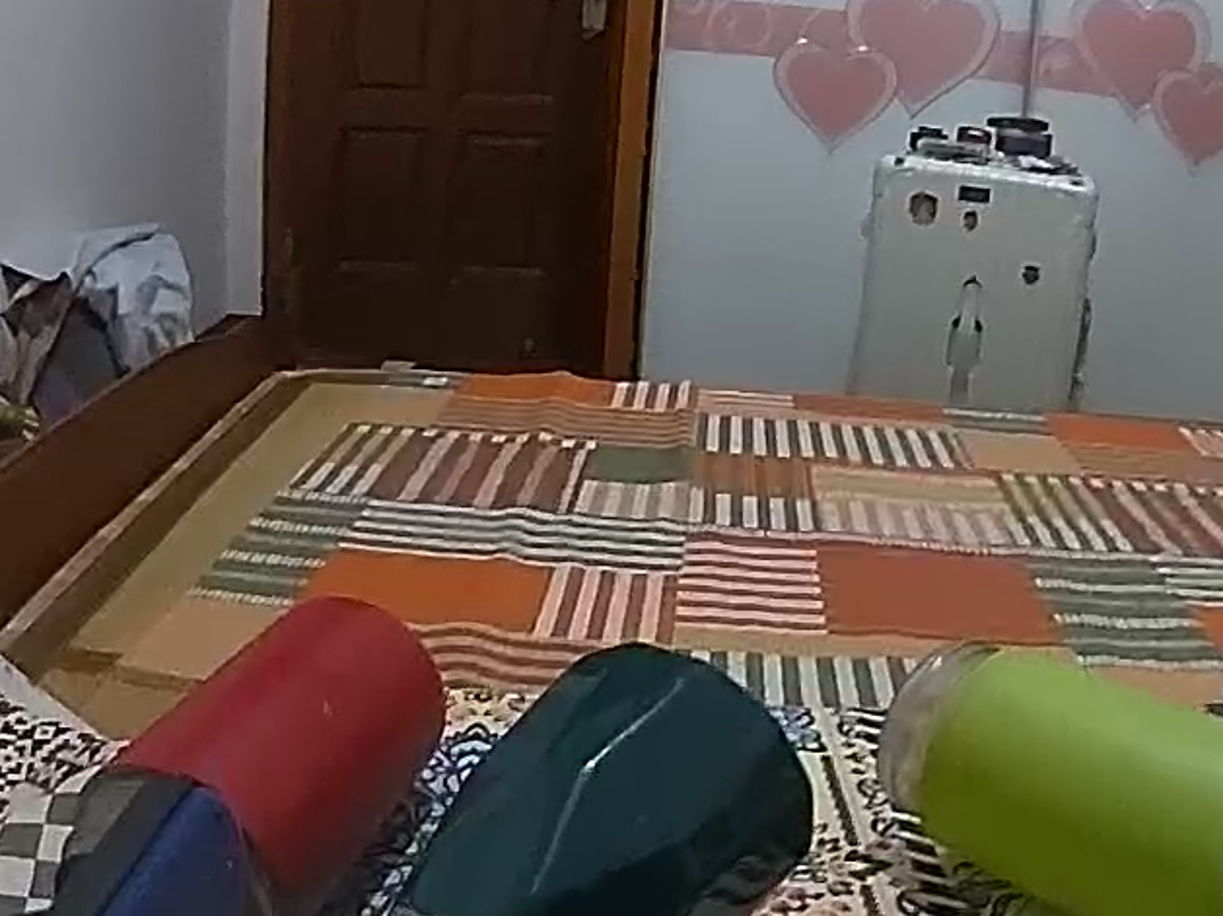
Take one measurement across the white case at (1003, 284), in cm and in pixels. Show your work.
True size: about 35.7 cm
Opposite edges: (866, 273), (1087, 292)
Size in the image = sqrt((1087 - 866)^2 + (292 - 273)^2) = 222 px
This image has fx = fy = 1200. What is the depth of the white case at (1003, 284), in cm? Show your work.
Depth = focal length * true size / size in the image = 1200 * 35.7 / 222 = 193.0 cm
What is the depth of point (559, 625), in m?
0.836
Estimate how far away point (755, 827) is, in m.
0.251
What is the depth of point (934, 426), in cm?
137.5
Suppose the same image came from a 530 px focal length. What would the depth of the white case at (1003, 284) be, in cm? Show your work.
Depth = focal length * true size / size in the image = 530 * 35.7 / 222 = 85.2 cm
